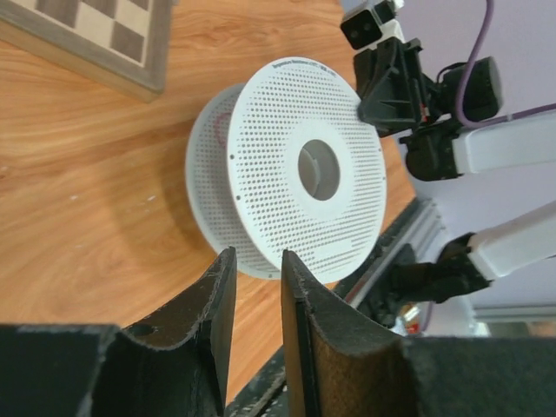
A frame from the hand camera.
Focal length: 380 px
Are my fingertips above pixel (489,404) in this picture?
yes
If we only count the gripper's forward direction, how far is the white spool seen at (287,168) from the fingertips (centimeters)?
13.9 centimeters
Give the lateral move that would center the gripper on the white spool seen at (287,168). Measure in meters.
0.021 meters to the right
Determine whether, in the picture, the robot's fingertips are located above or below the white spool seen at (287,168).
below
